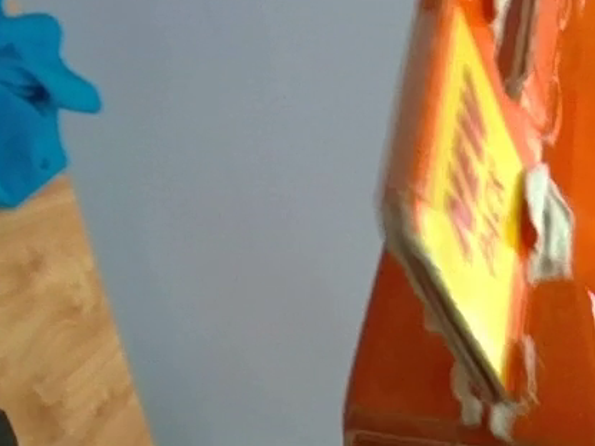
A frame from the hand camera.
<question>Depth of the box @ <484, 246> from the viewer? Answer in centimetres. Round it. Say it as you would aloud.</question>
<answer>eight centimetres</answer>
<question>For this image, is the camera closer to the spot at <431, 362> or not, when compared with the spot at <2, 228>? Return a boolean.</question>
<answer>true</answer>
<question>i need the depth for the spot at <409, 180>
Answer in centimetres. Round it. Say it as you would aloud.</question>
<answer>eight centimetres</answer>
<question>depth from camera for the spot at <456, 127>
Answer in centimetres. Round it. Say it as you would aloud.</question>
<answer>eight centimetres</answer>
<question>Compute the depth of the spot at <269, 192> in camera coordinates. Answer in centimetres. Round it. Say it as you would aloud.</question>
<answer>seventy-seven centimetres</answer>
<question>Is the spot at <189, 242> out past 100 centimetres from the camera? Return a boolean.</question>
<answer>false</answer>
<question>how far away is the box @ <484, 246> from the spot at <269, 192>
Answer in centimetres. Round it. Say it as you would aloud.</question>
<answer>sixty-eight centimetres</answer>
